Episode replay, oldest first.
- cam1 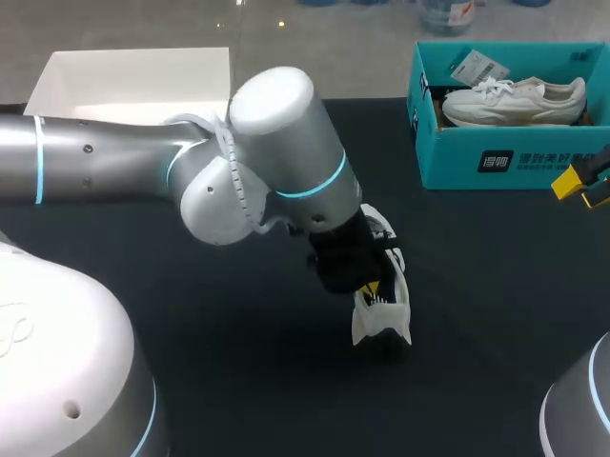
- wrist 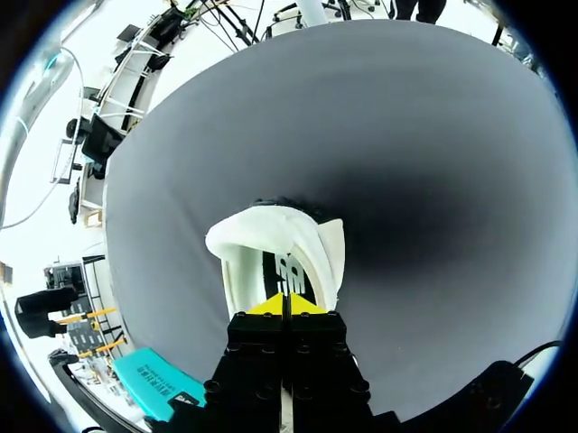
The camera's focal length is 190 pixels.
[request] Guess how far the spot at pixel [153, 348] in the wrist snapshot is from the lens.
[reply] 36.0 centimetres.
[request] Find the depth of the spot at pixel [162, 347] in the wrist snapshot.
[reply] 33.3 centimetres.
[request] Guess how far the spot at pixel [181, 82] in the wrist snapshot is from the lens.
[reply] 151.1 centimetres.
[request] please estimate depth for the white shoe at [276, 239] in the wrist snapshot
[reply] 10.4 centimetres.
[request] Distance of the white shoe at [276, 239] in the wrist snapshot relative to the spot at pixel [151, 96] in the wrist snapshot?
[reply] 319.5 centimetres.
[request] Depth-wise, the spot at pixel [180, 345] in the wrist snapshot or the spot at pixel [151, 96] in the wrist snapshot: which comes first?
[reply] The spot at pixel [180, 345] in the wrist snapshot.
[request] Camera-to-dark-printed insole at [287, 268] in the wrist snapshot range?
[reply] 15.4 centimetres.
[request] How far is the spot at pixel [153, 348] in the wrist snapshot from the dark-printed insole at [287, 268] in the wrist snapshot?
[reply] 56.0 centimetres.
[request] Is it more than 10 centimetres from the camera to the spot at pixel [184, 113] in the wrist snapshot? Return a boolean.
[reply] True
